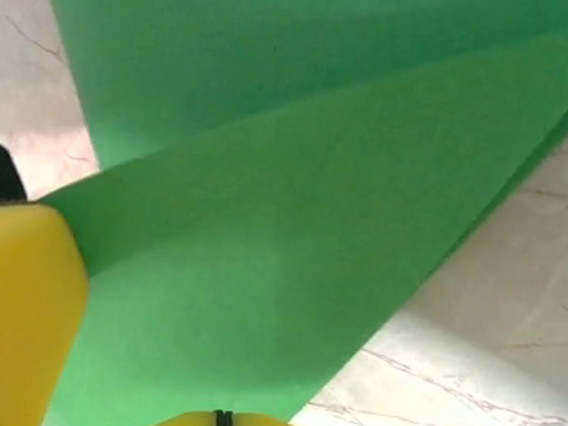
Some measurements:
Operator: What's the camera depth reading for the surface at (318, 410)?
Robot: 0.126 m
Operator: Identify whichever of the surface at (42, 282) and the surface at (99, 65) lies farther from the camera.
Robot: The surface at (99, 65)
Operator: Taking depth into account, what's the distance between the surface at (265, 158) and the surface at (42, 282)?
Robot: 0.041 m
Operator: Report the depth value at the surface at (265, 158).
Robot: 0.106 m
